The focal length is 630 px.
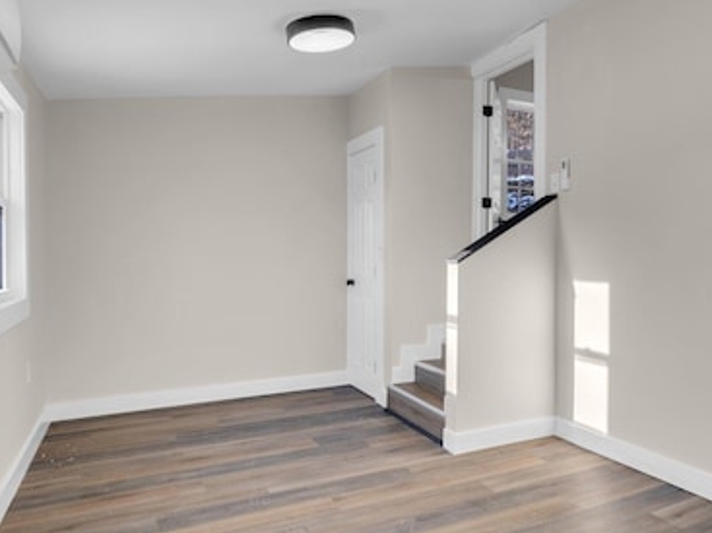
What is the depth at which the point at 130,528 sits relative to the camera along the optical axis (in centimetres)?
287

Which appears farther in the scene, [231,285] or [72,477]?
[231,285]

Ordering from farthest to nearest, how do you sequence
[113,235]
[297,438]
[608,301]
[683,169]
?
[113,235]
[297,438]
[608,301]
[683,169]

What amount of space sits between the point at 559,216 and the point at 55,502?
115 inches

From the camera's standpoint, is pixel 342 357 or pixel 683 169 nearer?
pixel 683 169

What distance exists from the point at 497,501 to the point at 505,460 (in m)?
0.52

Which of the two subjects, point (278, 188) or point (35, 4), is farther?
point (278, 188)

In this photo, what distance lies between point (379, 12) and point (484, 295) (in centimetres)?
164

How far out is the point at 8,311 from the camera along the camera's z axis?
10.9 ft

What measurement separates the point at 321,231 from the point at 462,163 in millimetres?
1317

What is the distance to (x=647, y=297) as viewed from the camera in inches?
114

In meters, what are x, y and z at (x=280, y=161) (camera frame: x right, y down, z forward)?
(-0.57, -0.83, 5.10)

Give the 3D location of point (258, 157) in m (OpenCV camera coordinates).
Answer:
(-0.72, -0.85, 5.06)

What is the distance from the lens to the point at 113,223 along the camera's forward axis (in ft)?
15.8

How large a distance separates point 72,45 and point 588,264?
302 centimetres

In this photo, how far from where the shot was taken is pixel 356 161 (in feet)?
16.7

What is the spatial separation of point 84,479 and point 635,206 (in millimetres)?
3128

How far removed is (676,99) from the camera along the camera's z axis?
272 cm

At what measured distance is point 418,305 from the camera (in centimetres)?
456

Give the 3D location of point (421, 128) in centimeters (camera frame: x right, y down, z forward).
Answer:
(48, -99, 448)

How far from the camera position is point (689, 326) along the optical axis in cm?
267

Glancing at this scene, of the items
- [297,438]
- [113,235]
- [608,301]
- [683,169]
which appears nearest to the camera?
[683,169]

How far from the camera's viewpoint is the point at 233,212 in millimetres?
5026
